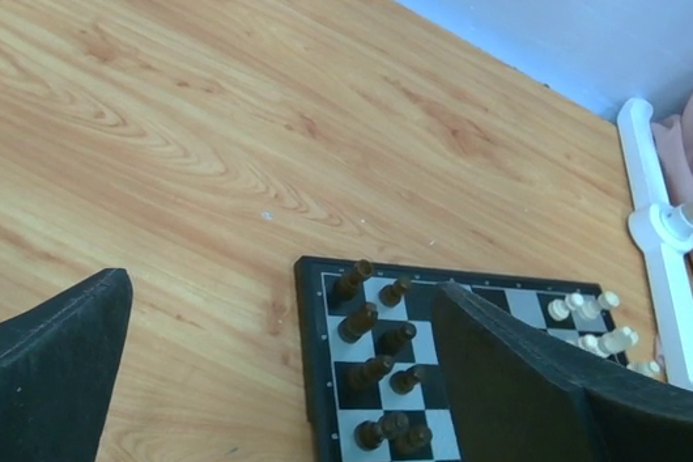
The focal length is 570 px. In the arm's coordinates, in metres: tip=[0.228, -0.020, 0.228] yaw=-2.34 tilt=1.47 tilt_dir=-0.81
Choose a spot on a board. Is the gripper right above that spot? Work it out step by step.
Board: pixel (339, 407)
Where the gripper would land: (155, 454)
Gap right in the image ≈ 0.109 m
Gap up in the image ≈ 0.034 m
Image right, in the arm's axes = (cos(yaw), sin(yaw)) = (cos(-2.34), sin(-2.34)) = (-0.696, -0.718)
Image up, in the arm's axes = (-sin(yaw), cos(yaw)) = (0.718, -0.696)
Move = gap right × image right + gap up × image up = 0.109 × (-0.696, -0.718) + 0.034 × (0.718, -0.696) = (-0.051, -0.102) m
New position = tip + move = (0.228, -0.020) + (-0.051, -0.102) = (0.177, -0.122) m
Distance to move = √((-0.051)² + (-0.102)²) = 0.114 m
Lined up (within 0.02 m)? 0.114 ≥ 0.02, so no
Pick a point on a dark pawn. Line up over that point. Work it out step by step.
Dark pawn: pixel (374, 431)
Where the gripper would land: (155, 454)
Gap right in the image ≈ 0.119 m
Gap up in the image ≈ 0.015 m
Image right, in the arm's axes = (cos(yaw), sin(yaw)) = (cos(-2.34), sin(-2.34)) = (-0.696, -0.718)
Image up, in the arm's axes = (-sin(yaw), cos(yaw)) = (0.718, -0.696)
Move = gap right × image right + gap up × image up = 0.119 × (-0.696, -0.718) + 0.015 × (0.718, -0.696) = (-0.072, -0.096) m
New position = tip + move = (0.228, -0.020) + (-0.072, -0.096) = (0.156, -0.116) m
Distance to move = √((-0.072)² + (-0.096)²) = 0.120 m
Lined up already (within 0.02 m)? 0.120 ≥ 0.02, so no
